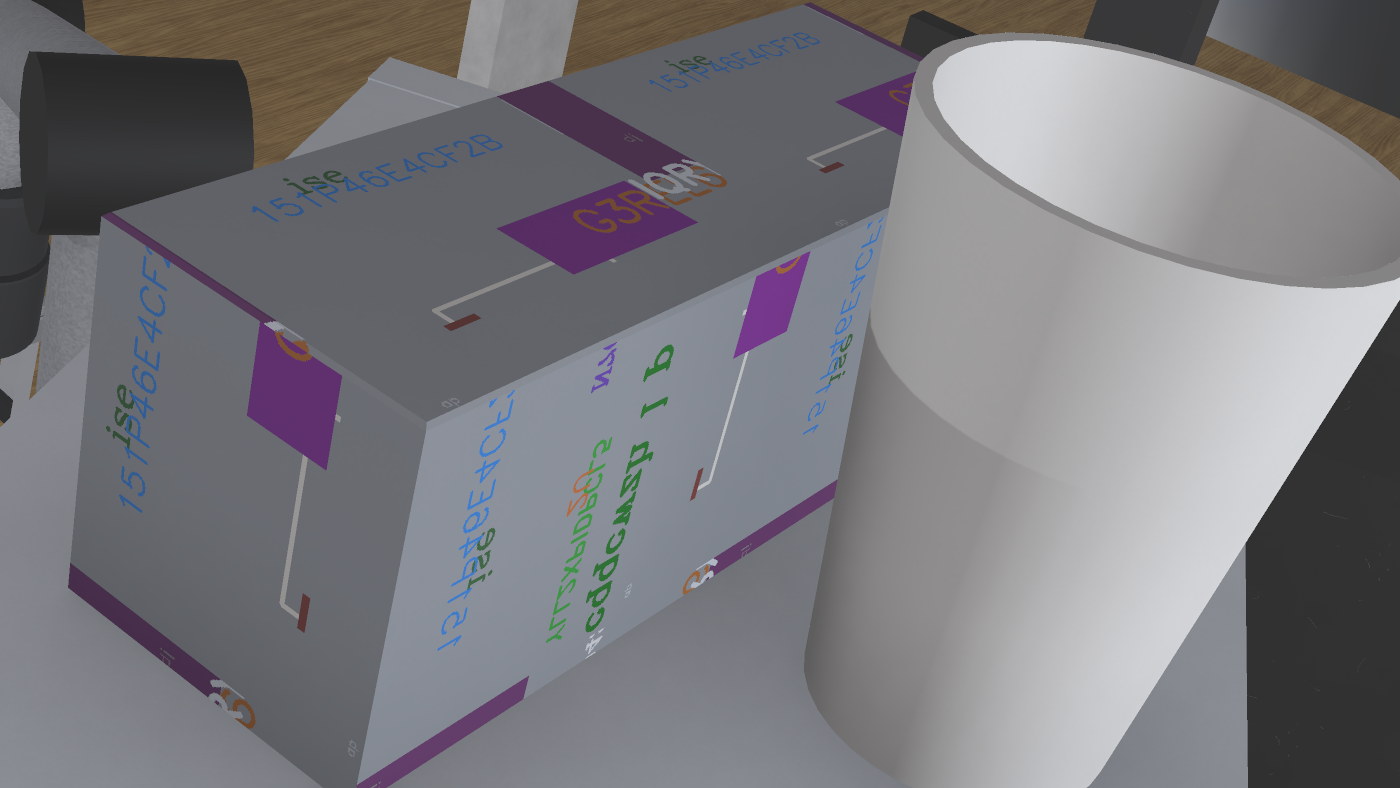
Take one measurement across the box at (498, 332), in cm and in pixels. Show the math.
Physical span ~ 9.9 cm
Edges: (433, 115), (594, 652)
Span in pixels = sqrt((594 - 433)**2 + (652 - 115)**2) = 561 px
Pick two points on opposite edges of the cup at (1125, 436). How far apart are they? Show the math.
Physical span ~ 7.0 cm
Edges: (855, 385), (1292, 468)
Span in pixels = sqrt((1292 - 855)**2 + (468 - 385)**2) = 445 px
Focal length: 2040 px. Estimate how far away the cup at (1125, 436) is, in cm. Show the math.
Distance = focal length * physical span / span in pixels = 2040 * 7.0 / 445 = 32.1 cm
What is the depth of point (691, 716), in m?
0.355
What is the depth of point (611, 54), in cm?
434.6
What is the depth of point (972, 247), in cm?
30.0
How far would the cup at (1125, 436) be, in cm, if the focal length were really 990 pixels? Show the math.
Distance = focal length * physical span / span in pixels = 990 * 7.0 / 445 = 15.6 cm
